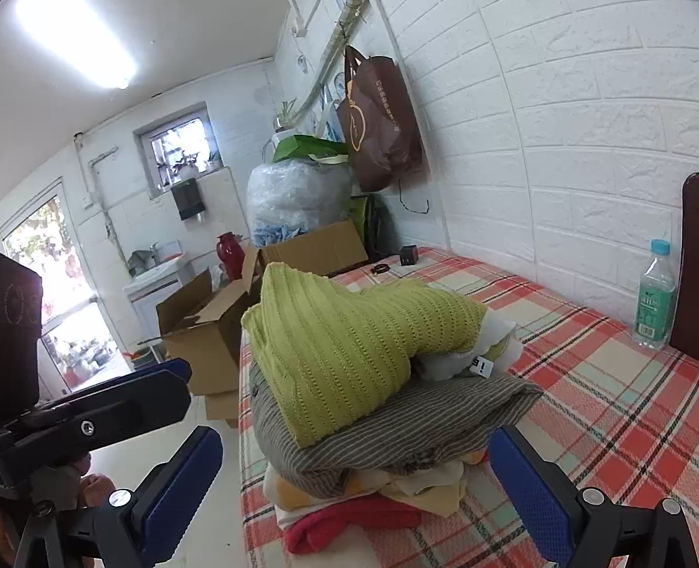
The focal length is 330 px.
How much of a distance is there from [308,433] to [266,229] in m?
0.980

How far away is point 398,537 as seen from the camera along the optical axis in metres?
0.217

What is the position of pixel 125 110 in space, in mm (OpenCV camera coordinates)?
(-1412, -1175, 1504)

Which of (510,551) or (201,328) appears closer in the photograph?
(510,551)

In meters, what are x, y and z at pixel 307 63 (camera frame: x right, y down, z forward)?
(-0.195, -1.034, 1.254)

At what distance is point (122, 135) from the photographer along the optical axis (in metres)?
1.545

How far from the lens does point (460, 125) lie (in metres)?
0.642

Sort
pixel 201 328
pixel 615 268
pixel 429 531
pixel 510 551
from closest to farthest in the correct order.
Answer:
1. pixel 510 551
2. pixel 429 531
3. pixel 615 268
4. pixel 201 328

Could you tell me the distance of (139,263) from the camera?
172.8cm

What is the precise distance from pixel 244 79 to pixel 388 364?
84.76 inches

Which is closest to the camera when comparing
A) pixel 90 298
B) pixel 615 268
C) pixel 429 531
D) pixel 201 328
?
pixel 429 531

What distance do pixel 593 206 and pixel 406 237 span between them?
0.696 meters

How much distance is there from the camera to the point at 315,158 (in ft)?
3.433

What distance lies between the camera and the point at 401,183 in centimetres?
97.8

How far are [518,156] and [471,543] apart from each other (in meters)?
0.614

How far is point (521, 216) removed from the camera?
0.585 meters

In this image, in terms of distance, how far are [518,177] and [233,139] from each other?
1754 millimetres

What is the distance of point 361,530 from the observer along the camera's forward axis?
23.3 centimetres

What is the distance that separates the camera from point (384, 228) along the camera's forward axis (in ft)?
3.941

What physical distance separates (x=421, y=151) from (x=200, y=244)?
1.508 meters

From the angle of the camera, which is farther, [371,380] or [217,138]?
[217,138]

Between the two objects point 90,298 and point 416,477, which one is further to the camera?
point 90,298

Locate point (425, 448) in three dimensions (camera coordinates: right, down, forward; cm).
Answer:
(5.3, 11.3, 20.1)
